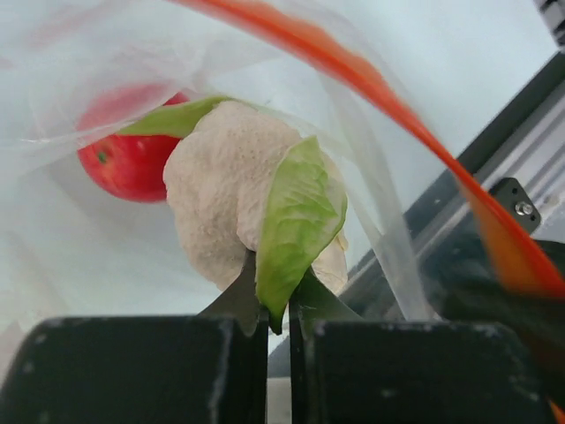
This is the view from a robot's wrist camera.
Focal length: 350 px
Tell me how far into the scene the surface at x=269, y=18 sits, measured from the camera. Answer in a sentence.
The surface at x=269, y=18 has a depth from the camera of 28 cm.
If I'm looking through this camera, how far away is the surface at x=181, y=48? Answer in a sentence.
From the viewpoint of this photo, the surface at x=181, y=48 is 26 cm away.
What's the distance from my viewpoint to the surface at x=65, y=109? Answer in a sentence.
Along the camera's viewing axis, the surface at x=65, y=109 is 25 cm out.
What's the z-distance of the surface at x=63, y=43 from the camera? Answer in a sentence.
The estimated depth of the surface at x=63, y=43 from the camera is 24 cm.
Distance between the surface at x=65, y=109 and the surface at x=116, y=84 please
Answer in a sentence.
The surface at x=65, y=109 and the surface at x=116, y=84 sit about 4 cm from each other.
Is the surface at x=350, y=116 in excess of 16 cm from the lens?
Yes
